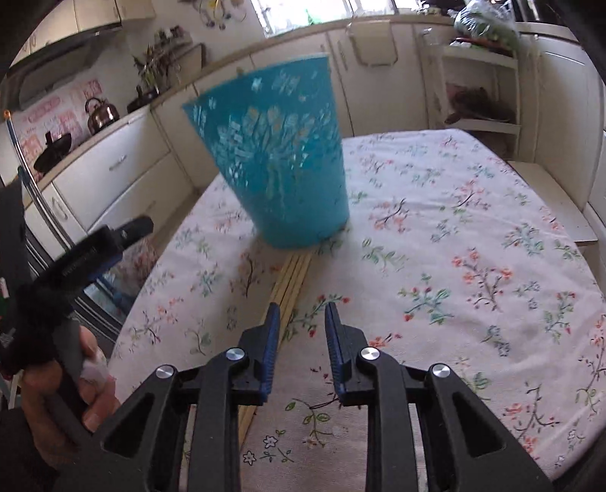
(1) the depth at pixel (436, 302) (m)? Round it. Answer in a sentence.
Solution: The estimated depth of pixel (436, 302) from the camera is 0.14 meters.
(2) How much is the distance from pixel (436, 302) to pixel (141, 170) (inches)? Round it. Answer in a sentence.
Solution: A string stretched from pixel (436, 302) to pixel (141, 170) would measure 57 inches.
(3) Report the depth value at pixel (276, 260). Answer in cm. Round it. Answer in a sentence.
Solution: Along the camera's viewing axis, pixel (276, 260) is 22 centimeters out.
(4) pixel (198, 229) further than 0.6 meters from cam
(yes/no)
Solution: no
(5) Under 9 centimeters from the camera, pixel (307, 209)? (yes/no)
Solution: no
